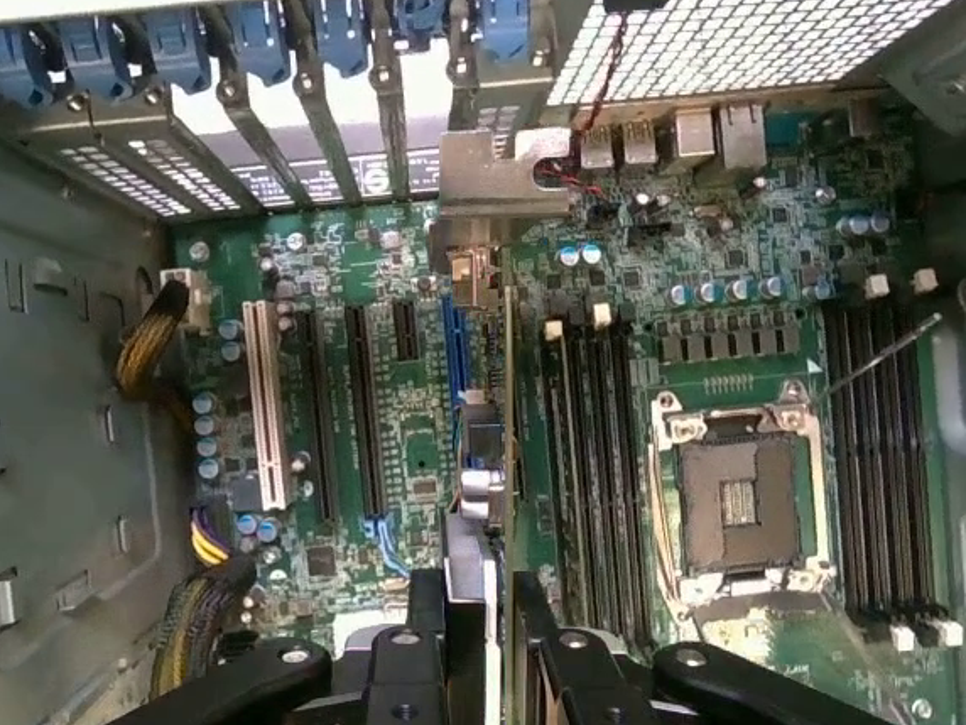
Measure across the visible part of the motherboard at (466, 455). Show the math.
Real span ≈ 31.7 cm
Edges: (196, 473), (934, 424)
Span in pixels = √((934 − 196)² + (473 − 424)²) = 740 px
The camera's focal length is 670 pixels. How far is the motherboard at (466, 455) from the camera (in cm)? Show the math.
Depth = focal length × real span / span in pixels = 670 × 31.7 / 740 = 28.7 cm
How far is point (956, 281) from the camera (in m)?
0.271
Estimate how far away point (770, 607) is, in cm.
28.4
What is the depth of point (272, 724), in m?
0.094
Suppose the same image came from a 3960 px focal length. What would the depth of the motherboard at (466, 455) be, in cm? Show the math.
Depth = focal length × real span / span in pixels = 3960 × 31.7 / 740 = 169.6 cm
